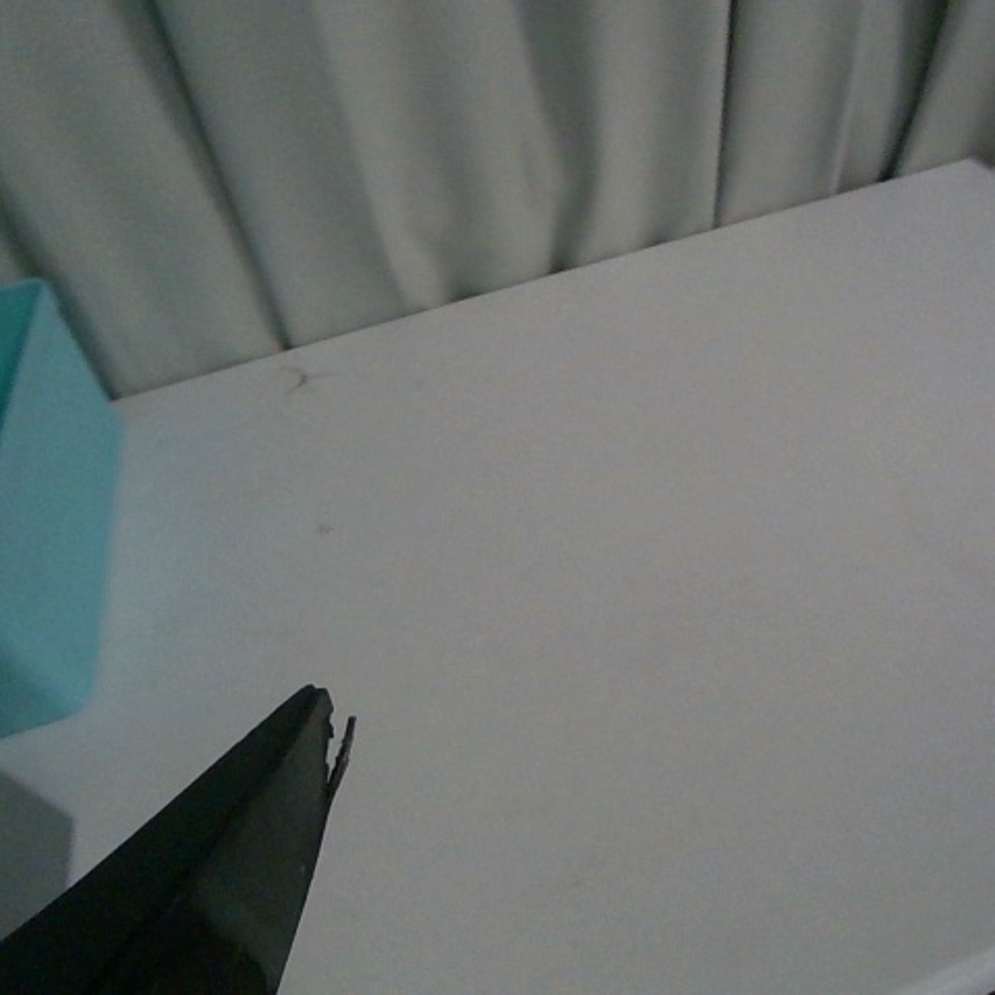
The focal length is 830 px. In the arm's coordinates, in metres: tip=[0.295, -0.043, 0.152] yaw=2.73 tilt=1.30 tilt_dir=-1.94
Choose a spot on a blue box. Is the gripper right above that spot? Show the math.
Blue box: pixel (9, 419)
Going straight down, the gripper lands: below the image
Offset right in the image ≈ -0.277 m
Offset up in the image ≈ 0.232 m
Image right, in the arm's axes = (cos(yaw), sin(yaw)) = (cos(2.73), sin(2.73)) = (-0.916, 0.400)
Image up, in the arm's axes = (-sin(yaw), cos(yaw)) = (-0.400, -0.916)
Move = offset right · image right + offset up · image up = -0.277 · (-0.916, 0.400) + 0.232 · (-0.400, -0.916) = (0.161, -0.323) m
New position = tip + move = (0.295, -0.043) + (0.161, -0.323) = (0.456, -0.366) m
Length of the move = √(0.161² + (-0.323)²) = 0.361 m
Lined up (within 0.02 m)? 0.361 ≥ 0.02, so no
